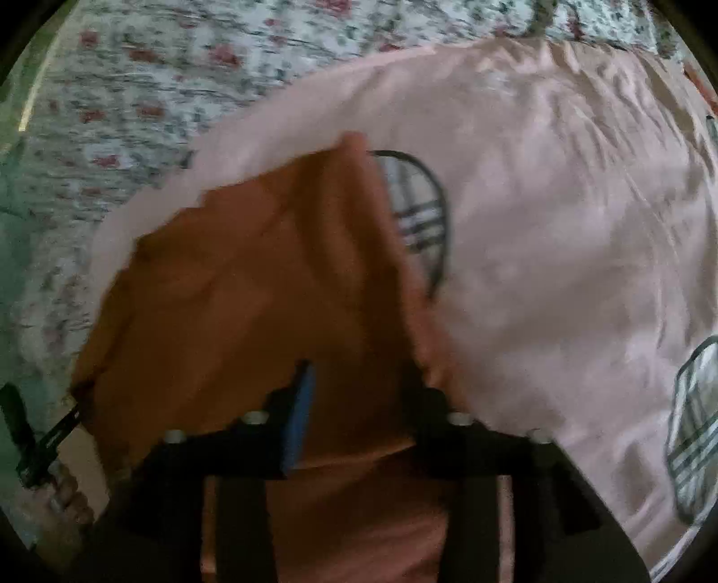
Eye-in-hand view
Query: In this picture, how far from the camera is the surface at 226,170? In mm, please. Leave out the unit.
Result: 266
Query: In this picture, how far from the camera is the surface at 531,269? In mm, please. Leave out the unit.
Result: 129
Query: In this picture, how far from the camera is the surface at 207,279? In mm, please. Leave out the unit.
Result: 226
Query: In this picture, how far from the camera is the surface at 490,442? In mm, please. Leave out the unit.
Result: 64
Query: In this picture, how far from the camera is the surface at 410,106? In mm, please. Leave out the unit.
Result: 195
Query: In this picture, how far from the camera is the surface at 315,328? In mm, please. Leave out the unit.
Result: 167
